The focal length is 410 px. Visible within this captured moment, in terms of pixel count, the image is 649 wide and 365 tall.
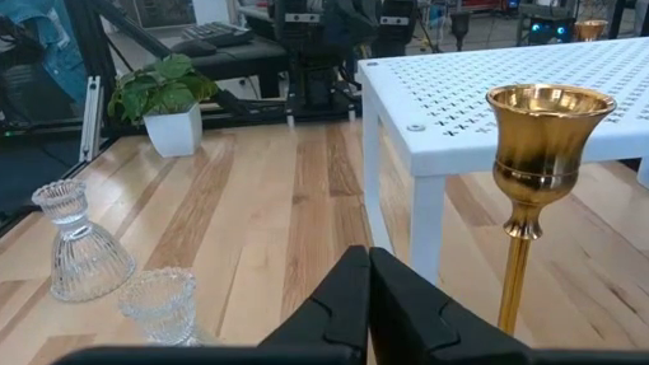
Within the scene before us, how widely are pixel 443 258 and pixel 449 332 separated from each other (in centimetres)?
31.8

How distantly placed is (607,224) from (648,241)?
35 millimetres

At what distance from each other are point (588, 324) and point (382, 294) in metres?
0.278

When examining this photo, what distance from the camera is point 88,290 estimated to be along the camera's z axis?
354 millimetres

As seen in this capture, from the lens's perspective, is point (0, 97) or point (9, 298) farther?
point (0, 97)

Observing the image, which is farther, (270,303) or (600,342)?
(270,303)

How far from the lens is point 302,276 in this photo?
0.356 meters

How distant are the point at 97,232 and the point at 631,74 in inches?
16.94

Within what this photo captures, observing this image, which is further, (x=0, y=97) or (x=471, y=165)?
(x=0, y=97)

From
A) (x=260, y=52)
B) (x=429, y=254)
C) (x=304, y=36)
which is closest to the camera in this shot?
(x=429, y=254)

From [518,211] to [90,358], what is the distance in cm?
12.9

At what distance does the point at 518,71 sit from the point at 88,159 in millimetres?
620

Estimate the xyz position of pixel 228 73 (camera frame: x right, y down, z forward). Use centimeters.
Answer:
(-24.7, -28.1, 107.6)

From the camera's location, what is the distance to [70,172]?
611mm

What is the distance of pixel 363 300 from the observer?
7.3 cm

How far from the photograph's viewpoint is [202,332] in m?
0.289

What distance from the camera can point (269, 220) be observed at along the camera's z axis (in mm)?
445

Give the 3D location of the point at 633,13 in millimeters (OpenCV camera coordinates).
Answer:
(2761, -1513, 3679)

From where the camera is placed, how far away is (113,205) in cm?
50.4

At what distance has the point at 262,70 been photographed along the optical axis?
1.099 meters

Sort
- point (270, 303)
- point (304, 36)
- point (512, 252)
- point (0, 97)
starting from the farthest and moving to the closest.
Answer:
point (0, 97), point (304, 36), point (270, 303), point (512, 252)

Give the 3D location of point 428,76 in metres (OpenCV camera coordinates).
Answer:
(0.079, -0.080, 0.316)

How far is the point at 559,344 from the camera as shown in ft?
0.895
